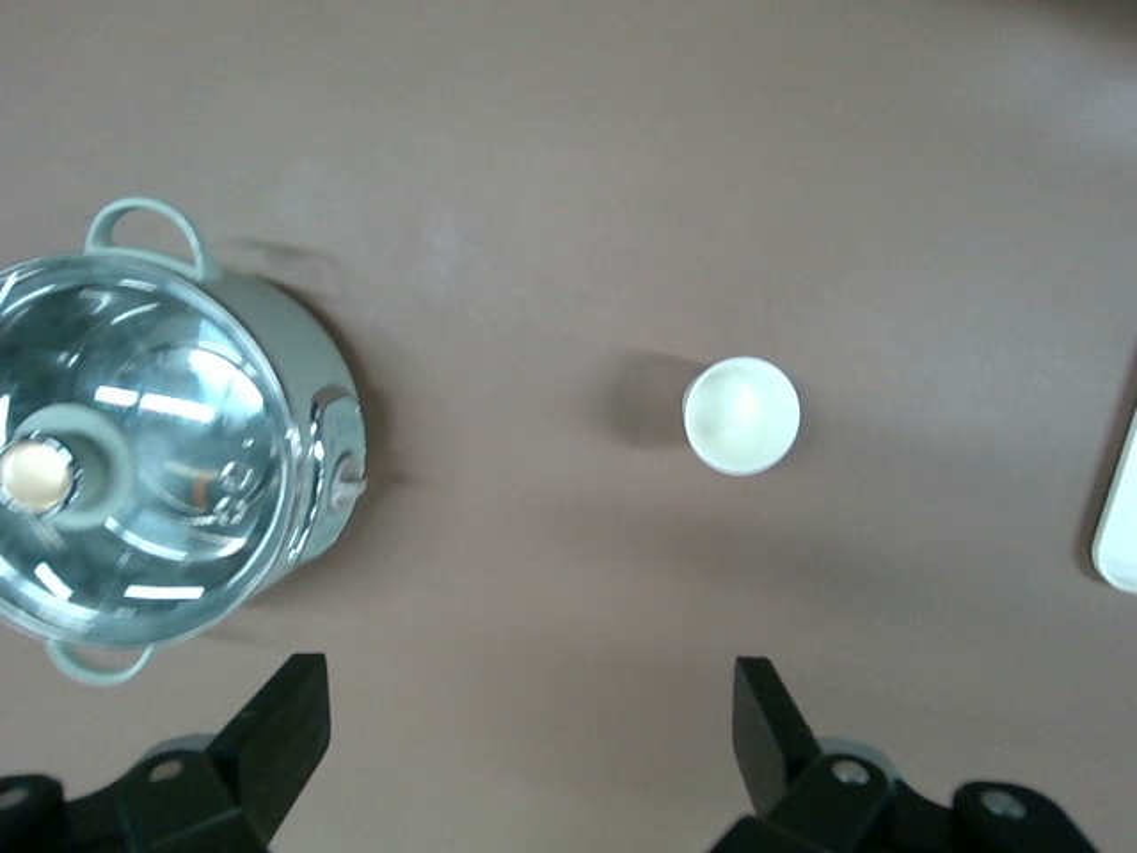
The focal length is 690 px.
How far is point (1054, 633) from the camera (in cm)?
56.7
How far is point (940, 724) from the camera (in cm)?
57.8
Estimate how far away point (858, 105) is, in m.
0.513
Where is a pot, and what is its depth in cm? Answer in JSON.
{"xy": [183, 448], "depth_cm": 49.1}
